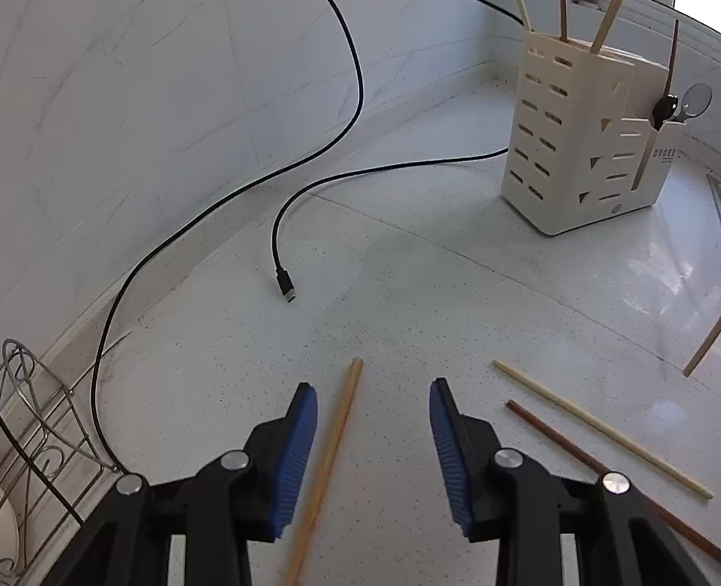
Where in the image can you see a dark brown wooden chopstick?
(667,515)

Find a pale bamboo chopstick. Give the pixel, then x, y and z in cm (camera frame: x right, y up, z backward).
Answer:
[321, 476], at (-2.2, -10.1, -18.1)

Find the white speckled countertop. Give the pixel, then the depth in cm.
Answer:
[440, 287], 26.2 cm

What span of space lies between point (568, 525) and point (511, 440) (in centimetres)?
13.5

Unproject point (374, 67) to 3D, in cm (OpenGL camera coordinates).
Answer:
(1.5, 27.5, -37.8)

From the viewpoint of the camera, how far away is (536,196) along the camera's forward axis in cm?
27.8

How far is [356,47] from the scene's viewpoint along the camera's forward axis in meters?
0.34

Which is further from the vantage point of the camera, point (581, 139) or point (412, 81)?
point (412, 81)

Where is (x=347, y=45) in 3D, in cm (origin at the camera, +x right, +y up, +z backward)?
(-1.7, 26.9, -32.6)

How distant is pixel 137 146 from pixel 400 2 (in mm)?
356

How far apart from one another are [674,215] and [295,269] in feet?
1.47

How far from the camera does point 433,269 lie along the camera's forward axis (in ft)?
0.90

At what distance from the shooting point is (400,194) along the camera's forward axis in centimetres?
34.5

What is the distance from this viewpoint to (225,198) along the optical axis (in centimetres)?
29.8

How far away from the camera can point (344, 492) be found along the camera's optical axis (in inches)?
6.84

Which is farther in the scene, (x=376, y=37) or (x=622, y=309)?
(x=376, y=37)

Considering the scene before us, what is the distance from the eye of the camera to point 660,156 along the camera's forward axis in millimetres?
256

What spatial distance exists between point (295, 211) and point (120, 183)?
0.17m

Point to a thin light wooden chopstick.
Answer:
(605, 429)

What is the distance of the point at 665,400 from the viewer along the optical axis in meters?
0.18

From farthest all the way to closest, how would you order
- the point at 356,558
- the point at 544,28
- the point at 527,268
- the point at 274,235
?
the point at 544,28, the point at 274,235, the point at 527,268, the point at 356,558
